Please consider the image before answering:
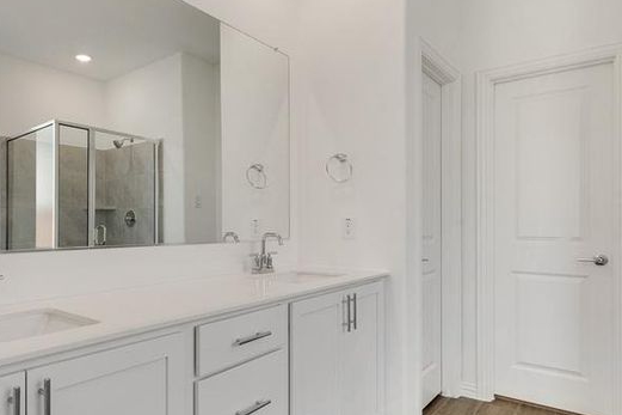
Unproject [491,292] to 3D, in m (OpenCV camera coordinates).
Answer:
(1.12, 0.55, 2.94)

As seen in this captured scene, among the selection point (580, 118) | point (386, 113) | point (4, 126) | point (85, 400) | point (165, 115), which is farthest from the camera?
point (580, 118)

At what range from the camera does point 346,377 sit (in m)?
1.93

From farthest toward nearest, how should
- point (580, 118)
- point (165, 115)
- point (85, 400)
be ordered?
1. point (580, 118)
2. point (165, 115)
3. point (85, 400)

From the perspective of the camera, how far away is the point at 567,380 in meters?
2.73

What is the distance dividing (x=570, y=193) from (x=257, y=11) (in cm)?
207

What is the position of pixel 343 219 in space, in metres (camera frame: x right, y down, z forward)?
(0.16, 0.07, 2.48)

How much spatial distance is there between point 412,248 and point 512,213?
935mm

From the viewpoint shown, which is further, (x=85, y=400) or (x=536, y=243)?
(x=536, y=243)

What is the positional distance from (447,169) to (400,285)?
1069 mm

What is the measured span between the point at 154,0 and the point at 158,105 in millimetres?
432

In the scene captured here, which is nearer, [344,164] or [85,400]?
[85,400]

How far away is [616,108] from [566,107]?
242 mm

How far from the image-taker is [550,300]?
9.18 ft

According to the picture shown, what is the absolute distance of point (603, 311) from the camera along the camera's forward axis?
2.66m

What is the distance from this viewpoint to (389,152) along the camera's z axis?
2.33 metres

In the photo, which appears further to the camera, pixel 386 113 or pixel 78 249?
pixel 386 113

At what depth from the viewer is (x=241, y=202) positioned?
228 cm

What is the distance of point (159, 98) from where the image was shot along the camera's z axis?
6.15 feet

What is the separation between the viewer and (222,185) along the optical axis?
2187mm

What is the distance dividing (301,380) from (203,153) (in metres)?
1.12

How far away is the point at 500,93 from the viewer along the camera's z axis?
300cm

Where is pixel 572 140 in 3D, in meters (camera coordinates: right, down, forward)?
(1.50, -0.38, 2.81)
